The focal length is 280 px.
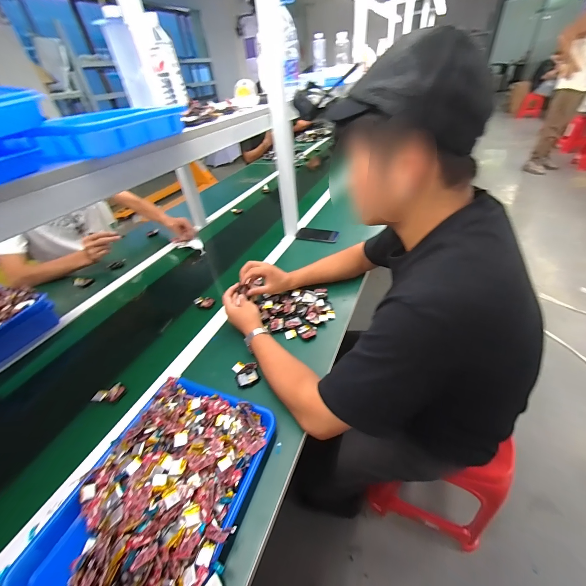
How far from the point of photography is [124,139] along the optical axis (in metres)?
0.42

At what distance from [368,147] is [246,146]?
2042mm

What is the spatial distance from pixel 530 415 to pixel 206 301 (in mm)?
1288

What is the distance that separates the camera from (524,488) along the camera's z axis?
0.94m

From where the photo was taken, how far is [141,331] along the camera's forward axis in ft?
3.35

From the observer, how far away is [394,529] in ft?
2.92

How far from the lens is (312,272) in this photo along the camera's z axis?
73.6 cm

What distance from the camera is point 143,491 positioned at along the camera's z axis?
14.77 inches

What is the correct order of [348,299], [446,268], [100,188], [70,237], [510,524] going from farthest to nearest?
[70,237], [510,524], [348,299], [100,188], [446,268]

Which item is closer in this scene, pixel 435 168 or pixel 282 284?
pixel 435 168

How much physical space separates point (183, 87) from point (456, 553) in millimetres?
1606

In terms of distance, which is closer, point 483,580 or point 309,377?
point 309,377

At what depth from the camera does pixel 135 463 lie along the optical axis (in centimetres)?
42.7

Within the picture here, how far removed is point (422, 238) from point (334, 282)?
35.7 centimetres

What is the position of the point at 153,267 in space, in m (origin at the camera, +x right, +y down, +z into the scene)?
(-0.507, -0.092, 1.004)

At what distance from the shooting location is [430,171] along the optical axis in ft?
1.20

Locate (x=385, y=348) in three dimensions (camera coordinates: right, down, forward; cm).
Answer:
(13.1, 7.9, 38.9)

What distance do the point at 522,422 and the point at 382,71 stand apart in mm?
1315

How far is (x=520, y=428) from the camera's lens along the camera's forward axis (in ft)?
3.50

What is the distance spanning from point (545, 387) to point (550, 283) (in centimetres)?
87.5

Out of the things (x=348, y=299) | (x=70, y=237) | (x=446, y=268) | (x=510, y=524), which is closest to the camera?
(x=446, y=268)

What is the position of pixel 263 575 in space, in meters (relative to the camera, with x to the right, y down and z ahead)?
(-0.089, 0.848, 0.829)
